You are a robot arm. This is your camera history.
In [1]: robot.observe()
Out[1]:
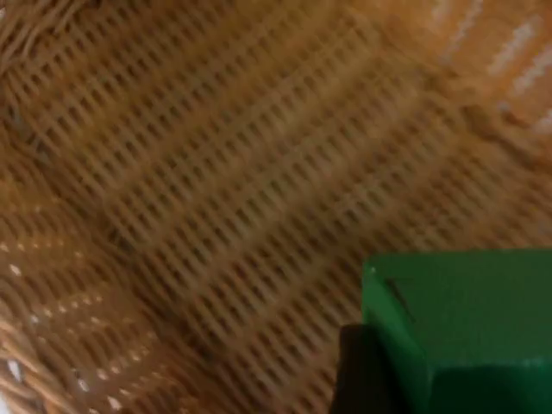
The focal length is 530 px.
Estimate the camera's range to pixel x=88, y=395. About 5.5 in
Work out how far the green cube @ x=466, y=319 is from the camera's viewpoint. About 3.5 in
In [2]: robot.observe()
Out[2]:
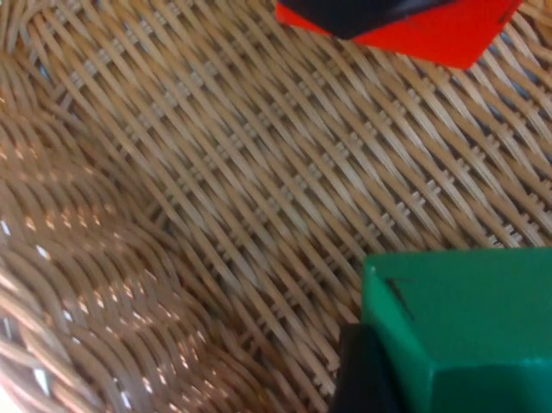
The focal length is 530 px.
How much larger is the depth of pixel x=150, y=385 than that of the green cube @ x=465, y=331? About 1.3 in
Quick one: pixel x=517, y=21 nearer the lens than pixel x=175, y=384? No
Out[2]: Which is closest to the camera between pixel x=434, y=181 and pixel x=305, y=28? Pixel x=305, y=28
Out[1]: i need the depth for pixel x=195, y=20 About 8.3 in
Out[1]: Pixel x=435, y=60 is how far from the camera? About 7.5 in
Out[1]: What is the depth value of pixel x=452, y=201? About 7.3 in
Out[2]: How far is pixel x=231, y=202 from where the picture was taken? About 6.4 in
